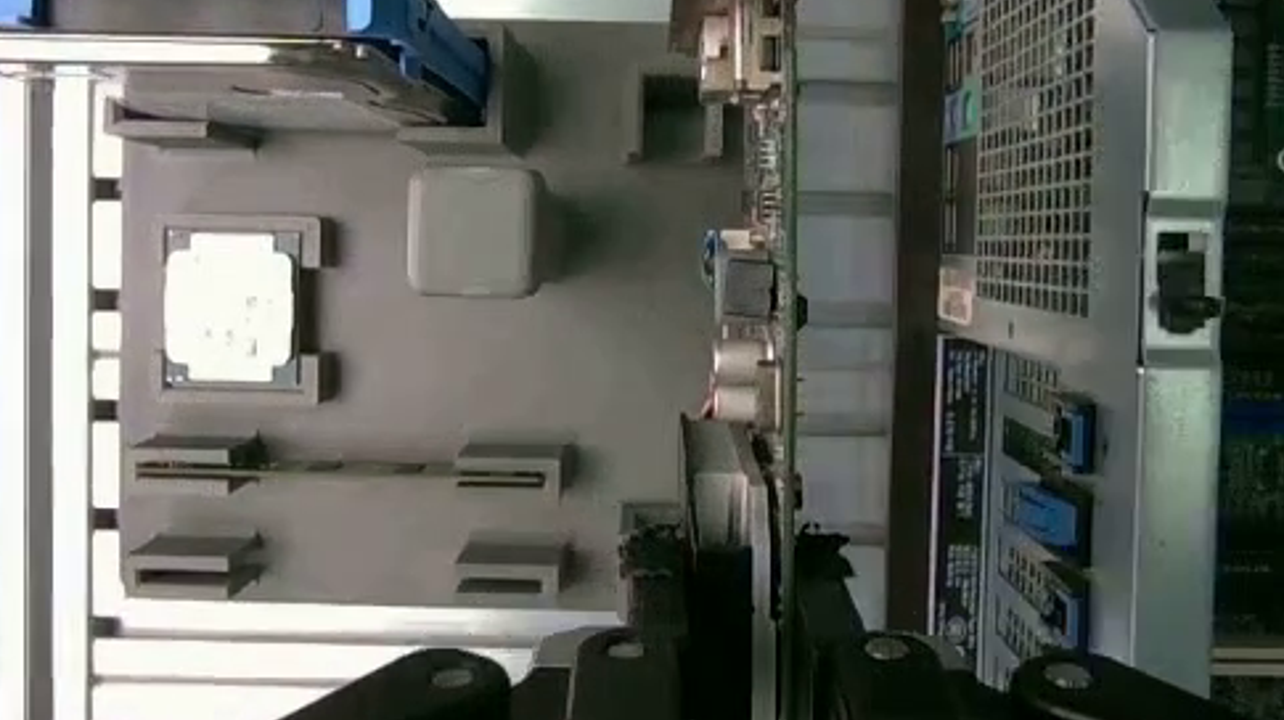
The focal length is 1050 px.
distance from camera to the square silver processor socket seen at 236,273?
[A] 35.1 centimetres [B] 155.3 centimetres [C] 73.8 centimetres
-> [A]
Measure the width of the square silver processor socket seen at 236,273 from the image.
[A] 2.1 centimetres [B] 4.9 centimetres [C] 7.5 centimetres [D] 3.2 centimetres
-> [B]
